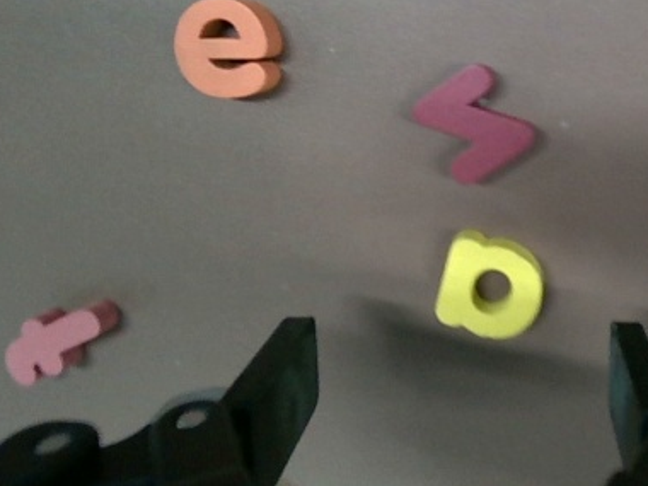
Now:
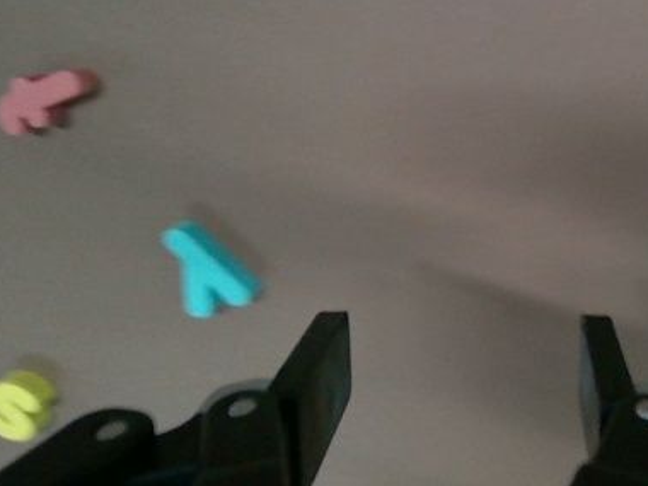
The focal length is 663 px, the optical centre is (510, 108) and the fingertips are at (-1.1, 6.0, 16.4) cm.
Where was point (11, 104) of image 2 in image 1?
[23, 351]
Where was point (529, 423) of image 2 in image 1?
out of view
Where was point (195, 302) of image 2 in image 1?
out of view
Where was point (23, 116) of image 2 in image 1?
[37, 363]
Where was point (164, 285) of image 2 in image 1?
out of view
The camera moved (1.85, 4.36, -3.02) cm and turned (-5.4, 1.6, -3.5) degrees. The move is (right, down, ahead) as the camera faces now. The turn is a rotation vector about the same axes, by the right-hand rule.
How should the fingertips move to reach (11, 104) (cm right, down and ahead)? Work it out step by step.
Match in image 1: (23, 351)
Lens distortion: small
Corrected for the turn = (23, 351) rotated by (5.4, -1.6, 3.5) degrees = (-4, 257)
Parallax in y = 257 - 104 = 153 px
Pixels from centre = 257 - 108 = 149 px
Depth = (focal length * move down - pixels from centre * move ahead) / parallax = (663 * 4.36 - 149 * (-3.02)) / 153 = (2890.68 - (-449.98)) / 153 = 3340.66 / 153 = 21.8 cm
Right of the camera ~ -16.7 cm
Down from the camera ~ -0.1 cm
Offset = (right, down, depth) - fingertips = (-16.7, -0.1, 21.8) - (-1.1, 6.0, 16.4) = (-15.6, -6.1, 5.4) cm
Is that point where the fingertips would close? no
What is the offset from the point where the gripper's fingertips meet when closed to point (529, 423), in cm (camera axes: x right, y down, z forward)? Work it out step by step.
Match in image 1: out of view, so can't triangulate
Estimated depth ~ 23.0 cm
Right of the camera = (x - centre x) * depth / focal length = (529 - 510) * 23.0 / 663 = 0.7 cm
Down from the camera = (y - centre y) * depth / focal length = (423 - 108) * 23.0 / 663 = 10.9 cm
Offset = (right, down, depth) - fingertips = (0.7, 10.9, 23.0) - (-1.1, 6.0, 16.4) = (1.8, 4.9, 6.6) cm
Is that point where the fingertips would close? no
